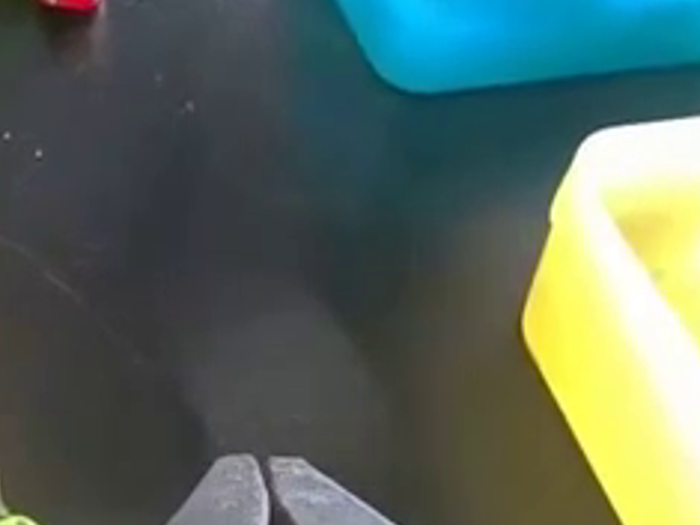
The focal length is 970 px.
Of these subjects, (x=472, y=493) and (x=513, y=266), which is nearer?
(x=472, y=493)

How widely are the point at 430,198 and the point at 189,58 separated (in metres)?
0.107

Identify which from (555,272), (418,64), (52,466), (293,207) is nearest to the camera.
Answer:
(52,466)

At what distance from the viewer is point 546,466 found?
11.33 inches

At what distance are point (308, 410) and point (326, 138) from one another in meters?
0.115

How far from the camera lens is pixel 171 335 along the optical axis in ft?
0.945

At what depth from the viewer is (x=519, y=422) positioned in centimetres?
29.6

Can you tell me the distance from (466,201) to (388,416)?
0.315 ft

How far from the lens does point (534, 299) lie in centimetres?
31.0

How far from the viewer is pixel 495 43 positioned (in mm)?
372

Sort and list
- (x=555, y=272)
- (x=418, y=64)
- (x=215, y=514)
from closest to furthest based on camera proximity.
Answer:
(x=215, y=514), (x=555, y=272), (x=418, y=64)

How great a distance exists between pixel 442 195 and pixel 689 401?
0.131 metres

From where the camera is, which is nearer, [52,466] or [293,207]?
[52,466]

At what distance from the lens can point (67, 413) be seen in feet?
0.863

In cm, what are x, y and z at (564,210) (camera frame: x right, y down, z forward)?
(5.7, -1.4, 28.1)

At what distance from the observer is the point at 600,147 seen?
279 mm

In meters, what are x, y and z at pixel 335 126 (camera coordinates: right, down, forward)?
(-0.007, -0.049, 0.361)

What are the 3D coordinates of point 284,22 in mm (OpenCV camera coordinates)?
(-28, -95, 395)

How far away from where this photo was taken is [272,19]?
396 mm

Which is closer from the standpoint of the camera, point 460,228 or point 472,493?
point 472,493

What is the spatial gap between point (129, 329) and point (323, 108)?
0.125 m

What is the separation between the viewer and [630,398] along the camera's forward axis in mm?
263

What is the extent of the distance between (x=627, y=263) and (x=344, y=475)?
9.2cm
